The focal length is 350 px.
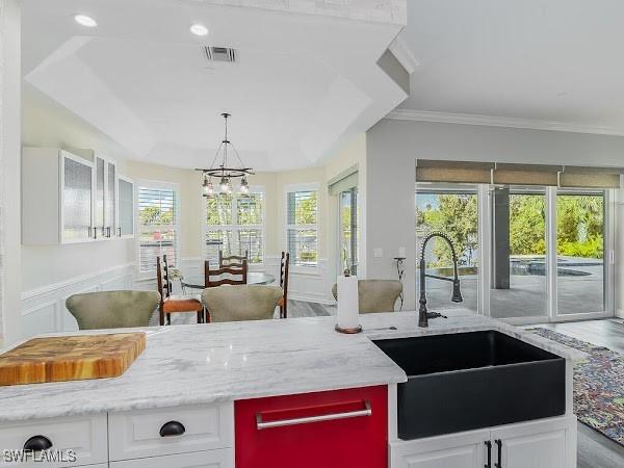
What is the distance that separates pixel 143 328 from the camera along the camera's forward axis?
74.0 inches

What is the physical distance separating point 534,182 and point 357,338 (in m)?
4.36

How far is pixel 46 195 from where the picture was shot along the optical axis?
2.91 m

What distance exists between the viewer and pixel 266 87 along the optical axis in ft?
12.1

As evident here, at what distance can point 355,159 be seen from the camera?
15.5 feet

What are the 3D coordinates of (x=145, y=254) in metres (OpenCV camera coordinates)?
(-2.90, 0.35, 6.15)

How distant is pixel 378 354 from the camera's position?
148cm

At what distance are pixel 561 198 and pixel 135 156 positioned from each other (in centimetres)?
651

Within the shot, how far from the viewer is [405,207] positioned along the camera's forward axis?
4.36 m

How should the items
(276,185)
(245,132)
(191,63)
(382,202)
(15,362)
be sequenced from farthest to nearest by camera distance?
(276,185) → (245,132) → (382,202) → (191,63) → (15,362)

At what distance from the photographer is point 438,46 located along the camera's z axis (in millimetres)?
2842

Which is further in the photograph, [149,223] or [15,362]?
[149,223]

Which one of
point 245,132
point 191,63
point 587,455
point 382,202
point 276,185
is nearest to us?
point 587,455

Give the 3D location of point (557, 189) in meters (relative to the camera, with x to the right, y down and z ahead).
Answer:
(3.64, -0.65, 5.22)

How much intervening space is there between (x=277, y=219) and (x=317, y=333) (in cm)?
551

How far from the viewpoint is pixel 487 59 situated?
3083 millimetres

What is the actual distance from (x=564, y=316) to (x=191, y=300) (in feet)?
17.3

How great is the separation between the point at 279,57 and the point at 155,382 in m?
2.72

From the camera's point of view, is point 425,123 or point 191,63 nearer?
point 191,63

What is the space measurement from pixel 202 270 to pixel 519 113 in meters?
5.76

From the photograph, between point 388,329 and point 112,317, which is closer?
point 388,329

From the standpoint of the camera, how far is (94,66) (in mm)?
3137

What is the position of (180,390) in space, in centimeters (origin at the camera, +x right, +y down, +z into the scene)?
(-43, 51, 116)
